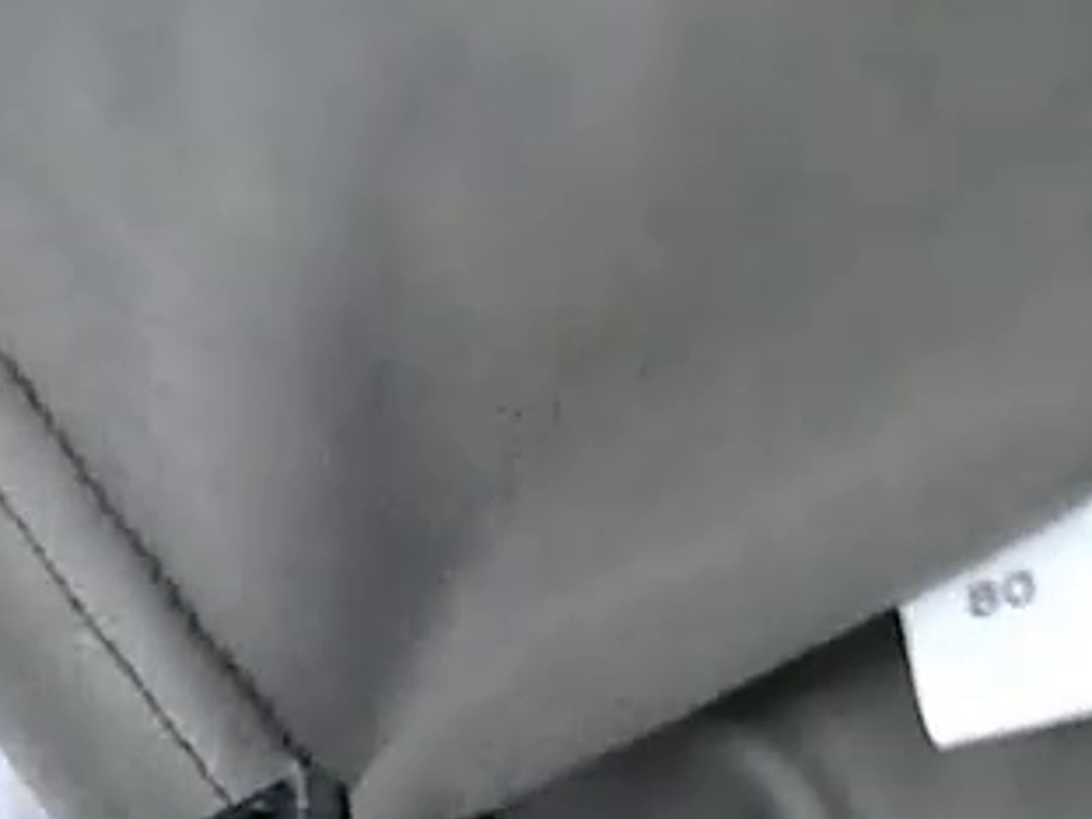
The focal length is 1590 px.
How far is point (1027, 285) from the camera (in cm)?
14.3
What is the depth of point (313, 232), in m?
0.146
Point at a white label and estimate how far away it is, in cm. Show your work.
Pixel: (1030, 614)
Opposite edges: (1012, 546), (1052, 727)
Span in pixels = √((1052 − 1012)² + (727 − 546)²) = 185 px
Actual span ≈ 1.7 cm
Distance from the camera = focal length × actual span / span in pixels = 1590 × 1.7 / 185 = 14.6 cm
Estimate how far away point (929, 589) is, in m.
0.143
